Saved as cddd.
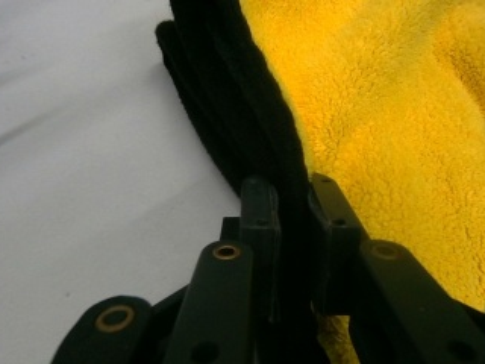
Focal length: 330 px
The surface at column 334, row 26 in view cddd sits 5.0 inches from the camera.
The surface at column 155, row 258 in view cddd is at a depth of 4.2 inches.
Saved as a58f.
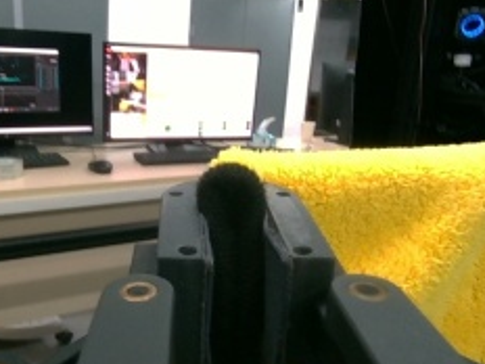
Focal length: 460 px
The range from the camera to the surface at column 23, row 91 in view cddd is 4.9 inches.
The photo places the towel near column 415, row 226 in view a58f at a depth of 5.9 inches.
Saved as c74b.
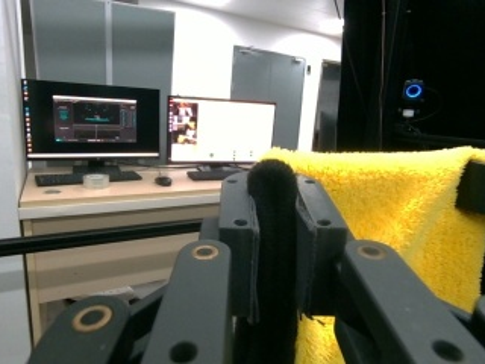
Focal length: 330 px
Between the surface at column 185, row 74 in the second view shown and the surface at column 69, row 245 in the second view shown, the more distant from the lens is the surface at column 185, row 74 in the second view shown.
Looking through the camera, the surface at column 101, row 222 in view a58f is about 49.8 inches away.
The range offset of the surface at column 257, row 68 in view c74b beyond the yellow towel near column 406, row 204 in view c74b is 180.9 inches.
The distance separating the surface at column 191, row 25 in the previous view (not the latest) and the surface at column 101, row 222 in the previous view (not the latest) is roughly 141.3 inches.
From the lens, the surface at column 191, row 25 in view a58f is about 175.4 inches away.
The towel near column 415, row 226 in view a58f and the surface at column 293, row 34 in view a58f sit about 212.0 inches from each other.
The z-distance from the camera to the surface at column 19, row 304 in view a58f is 48.4 inches.
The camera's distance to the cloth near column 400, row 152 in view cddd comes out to 4.3 inches.
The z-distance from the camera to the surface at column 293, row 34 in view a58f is 206.6 inches.
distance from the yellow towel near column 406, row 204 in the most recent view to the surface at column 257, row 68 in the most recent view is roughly 192.1 inches
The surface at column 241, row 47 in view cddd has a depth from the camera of 4.2 inches.
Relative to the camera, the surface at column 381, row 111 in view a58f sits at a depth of 55.7 inches.
